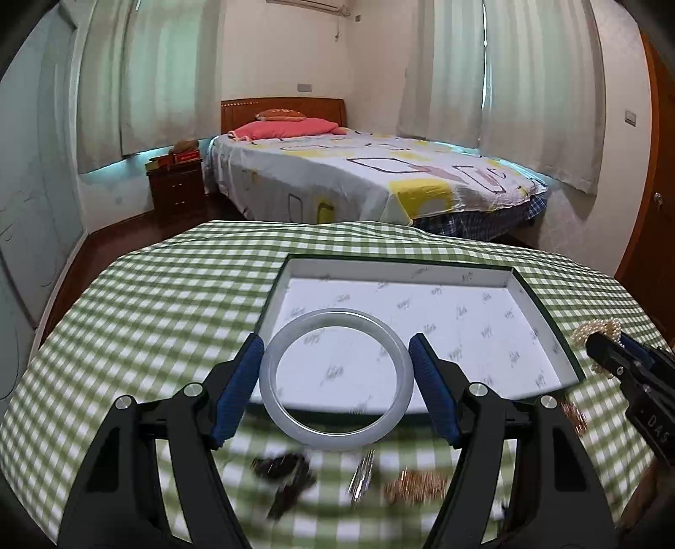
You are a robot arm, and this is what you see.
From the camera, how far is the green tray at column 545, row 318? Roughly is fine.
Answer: Around 24 cm.
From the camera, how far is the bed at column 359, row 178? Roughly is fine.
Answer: Around 59 cm.
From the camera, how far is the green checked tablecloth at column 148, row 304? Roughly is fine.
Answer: Around 29 cm.
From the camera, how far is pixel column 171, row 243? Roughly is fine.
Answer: Around 46 cm.
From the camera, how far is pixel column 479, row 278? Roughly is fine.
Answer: Around 34 cm.
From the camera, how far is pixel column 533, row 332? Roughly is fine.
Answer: Around 26 cm.
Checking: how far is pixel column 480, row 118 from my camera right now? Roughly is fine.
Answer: Around 141 cm.
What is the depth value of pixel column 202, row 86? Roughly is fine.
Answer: Around 155 cm.
